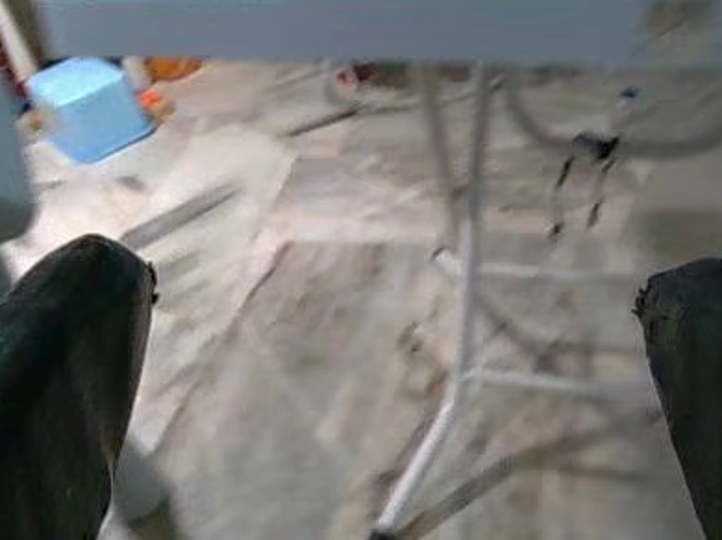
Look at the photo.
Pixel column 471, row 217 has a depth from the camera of 36.0 inches.
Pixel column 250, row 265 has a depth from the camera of 56.6 inches.
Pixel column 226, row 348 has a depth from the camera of 49.8 inches.
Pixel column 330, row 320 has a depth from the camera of 50.7 inches.
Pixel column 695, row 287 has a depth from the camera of 3.7 inches.
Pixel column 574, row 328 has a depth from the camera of 47.7 inches.
